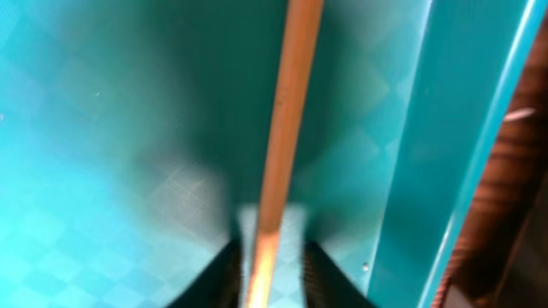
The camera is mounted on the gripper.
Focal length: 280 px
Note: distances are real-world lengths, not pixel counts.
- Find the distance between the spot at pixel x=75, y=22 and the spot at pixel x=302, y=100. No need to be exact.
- From the spot at pixel x=75, y=22 to the spot at pixel x=302, y=100 it is 5 centimeters.
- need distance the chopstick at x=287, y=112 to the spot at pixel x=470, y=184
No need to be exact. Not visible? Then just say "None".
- The chopstick at x=287, y=112 and the spot at pixel x=470, y=184 are 5 centimeters apart.
